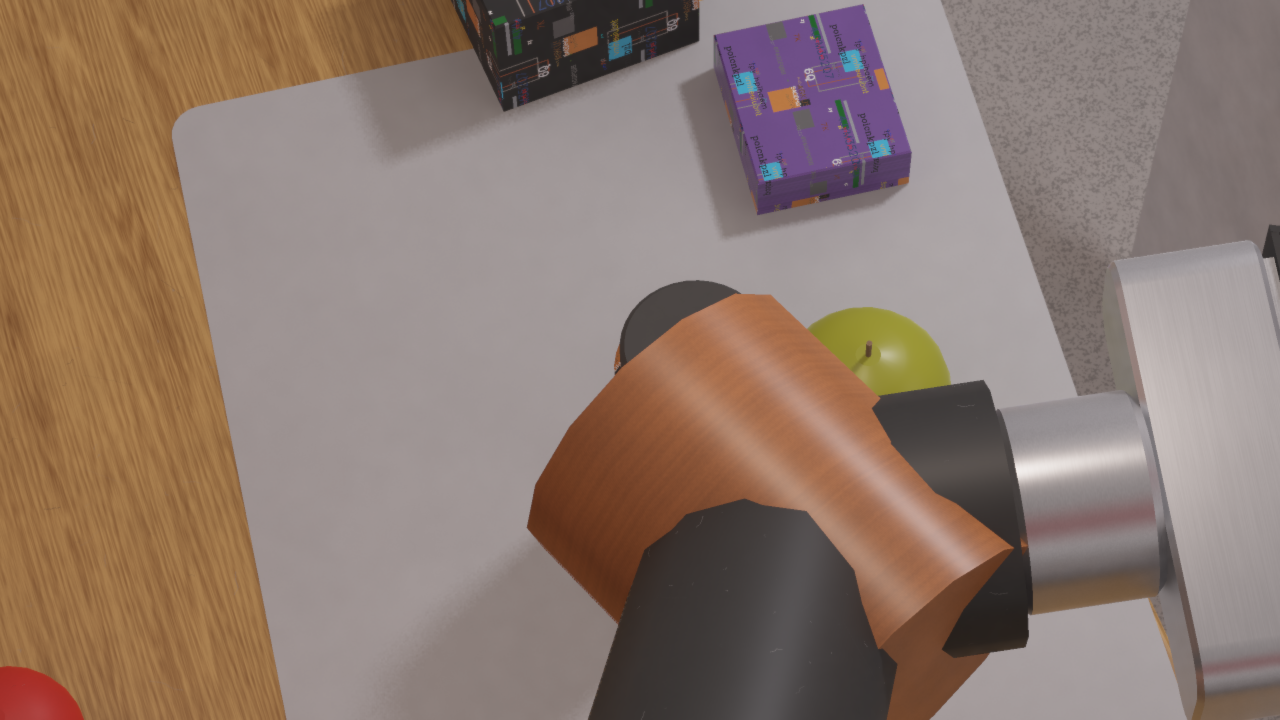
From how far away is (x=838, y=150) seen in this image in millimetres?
1406

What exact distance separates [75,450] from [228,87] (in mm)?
199

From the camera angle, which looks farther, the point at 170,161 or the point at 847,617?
the point at 170,161

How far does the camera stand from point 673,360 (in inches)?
37.09

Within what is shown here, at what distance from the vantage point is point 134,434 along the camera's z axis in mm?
1377

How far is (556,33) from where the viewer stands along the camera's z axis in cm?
141.5

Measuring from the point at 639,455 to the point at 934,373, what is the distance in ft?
1.322

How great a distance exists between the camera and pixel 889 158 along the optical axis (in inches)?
55.34

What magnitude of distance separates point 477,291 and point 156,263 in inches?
5.84

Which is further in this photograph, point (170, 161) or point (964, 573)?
point (170, 161)

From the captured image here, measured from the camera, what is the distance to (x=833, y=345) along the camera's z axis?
1.315 metres

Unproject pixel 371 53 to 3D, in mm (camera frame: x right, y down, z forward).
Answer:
(-127, -145, 1471)

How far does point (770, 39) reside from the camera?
1436 mm

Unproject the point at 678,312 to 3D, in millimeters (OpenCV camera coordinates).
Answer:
(15, -19, 1243)

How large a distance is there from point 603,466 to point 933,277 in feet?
1.619

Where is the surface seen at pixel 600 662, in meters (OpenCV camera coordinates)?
(-0.017, 0.129, 1.320)

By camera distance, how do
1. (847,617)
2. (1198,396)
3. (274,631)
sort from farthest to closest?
(274,631) → (1198,396) → (847,617)

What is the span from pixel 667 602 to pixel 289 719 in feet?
1.502

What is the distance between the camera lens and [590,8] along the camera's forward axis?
4.623 feet

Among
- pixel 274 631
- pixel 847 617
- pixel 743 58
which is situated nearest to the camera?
pixel 847 617

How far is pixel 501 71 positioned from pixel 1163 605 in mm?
547

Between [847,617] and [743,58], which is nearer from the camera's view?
[847,617]

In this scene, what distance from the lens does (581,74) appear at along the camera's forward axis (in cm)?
145.2
